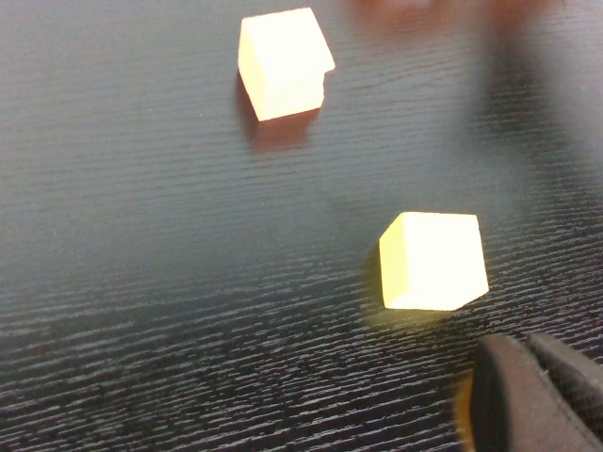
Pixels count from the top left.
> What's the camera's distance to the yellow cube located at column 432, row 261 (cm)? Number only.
25.4
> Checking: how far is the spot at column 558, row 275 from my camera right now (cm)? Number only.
30.3
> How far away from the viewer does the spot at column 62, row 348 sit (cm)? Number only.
24.9
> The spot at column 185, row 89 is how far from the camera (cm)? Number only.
31.3
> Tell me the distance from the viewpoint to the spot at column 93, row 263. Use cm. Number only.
26.6
